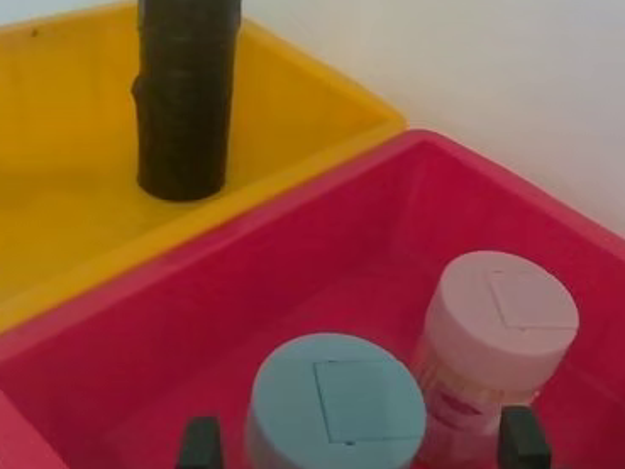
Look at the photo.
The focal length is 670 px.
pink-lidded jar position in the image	(495,339)
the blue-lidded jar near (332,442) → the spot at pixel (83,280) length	0.10 metres.
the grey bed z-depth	Not in this picture.
